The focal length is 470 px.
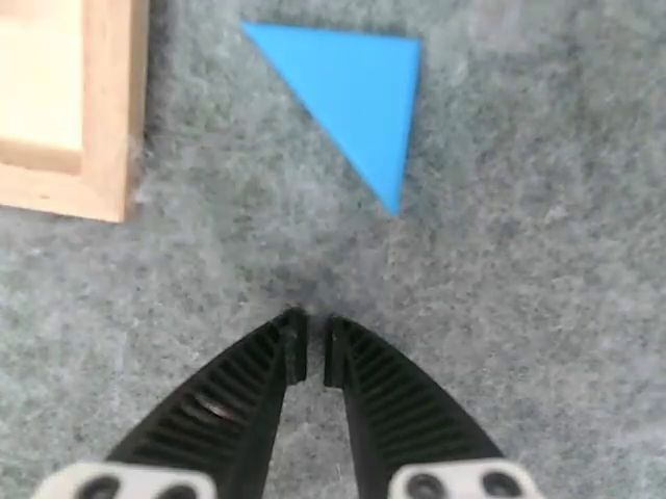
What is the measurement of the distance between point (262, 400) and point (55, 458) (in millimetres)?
80

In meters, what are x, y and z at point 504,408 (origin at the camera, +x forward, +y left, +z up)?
(0.127, -0.043, -0.043)

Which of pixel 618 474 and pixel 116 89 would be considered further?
pixel 618 474

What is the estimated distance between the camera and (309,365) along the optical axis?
12.0cm

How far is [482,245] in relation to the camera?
11.1cm

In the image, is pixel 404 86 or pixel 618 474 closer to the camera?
pixel 404 86

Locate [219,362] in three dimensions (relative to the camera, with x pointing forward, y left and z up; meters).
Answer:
(0.098, 0.026, -0.023)

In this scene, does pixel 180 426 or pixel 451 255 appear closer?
pixel 180 426

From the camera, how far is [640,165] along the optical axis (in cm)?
10.6

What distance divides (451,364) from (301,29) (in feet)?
0.28

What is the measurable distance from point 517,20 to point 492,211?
0.04 m

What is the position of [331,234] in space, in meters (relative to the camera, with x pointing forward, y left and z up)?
(0.110, 0.003, 0.004)

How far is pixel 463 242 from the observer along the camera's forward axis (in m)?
0.11

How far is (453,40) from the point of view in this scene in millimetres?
97

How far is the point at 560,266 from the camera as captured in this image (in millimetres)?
113

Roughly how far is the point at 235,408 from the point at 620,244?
94 millimetres

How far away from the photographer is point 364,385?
0.10 metres

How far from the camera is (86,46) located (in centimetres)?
8.8

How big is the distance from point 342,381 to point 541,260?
5.5 cm

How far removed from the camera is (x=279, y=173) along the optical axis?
0.10 m

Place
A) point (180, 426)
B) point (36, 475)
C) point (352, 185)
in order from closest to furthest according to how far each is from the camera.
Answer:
point (180, 426)
point (352, 185)
point (36, 475)

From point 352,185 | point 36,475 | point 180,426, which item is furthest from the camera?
point 36,475

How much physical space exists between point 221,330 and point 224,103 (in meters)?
0.05
